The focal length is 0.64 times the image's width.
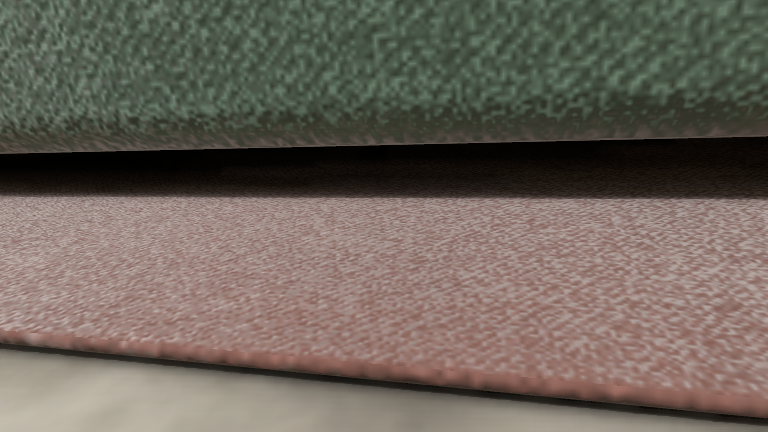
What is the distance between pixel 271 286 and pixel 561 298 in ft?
0.701

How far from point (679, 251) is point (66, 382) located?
1.477 feet

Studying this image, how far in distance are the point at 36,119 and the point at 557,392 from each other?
0.637 m

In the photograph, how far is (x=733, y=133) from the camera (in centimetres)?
44.5

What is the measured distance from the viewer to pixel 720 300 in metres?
0.321

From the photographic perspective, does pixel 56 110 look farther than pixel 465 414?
Yes

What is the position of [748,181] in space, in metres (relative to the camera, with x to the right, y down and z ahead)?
(0.396, -0.038, 0.540)

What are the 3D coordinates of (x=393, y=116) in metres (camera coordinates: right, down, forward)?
(0.009, -0.098, 0.490)

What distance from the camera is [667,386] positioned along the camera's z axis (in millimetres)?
250

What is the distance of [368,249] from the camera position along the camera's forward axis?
1.444ft

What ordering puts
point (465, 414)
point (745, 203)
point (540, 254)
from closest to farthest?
1. point (465, 414)
2. point (540, 254)
3. point (745, 203)

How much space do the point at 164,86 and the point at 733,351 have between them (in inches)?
21.41

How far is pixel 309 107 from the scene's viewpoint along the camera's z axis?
0.504m

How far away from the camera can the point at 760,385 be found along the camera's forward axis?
245 millimetres

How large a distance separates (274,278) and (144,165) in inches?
22.57

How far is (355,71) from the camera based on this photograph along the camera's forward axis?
0.478 meters

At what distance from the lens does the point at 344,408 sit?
27.8 cm

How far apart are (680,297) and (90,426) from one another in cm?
36.9

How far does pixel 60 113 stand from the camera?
0.577 meters

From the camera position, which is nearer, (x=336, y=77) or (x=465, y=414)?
(x=465, y=414)

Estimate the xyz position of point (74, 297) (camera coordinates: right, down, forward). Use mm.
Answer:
(-245, 65, 393)

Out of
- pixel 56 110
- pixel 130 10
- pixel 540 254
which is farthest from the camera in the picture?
pixel 56 110

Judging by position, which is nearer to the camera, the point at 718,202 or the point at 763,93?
the point at 763,93
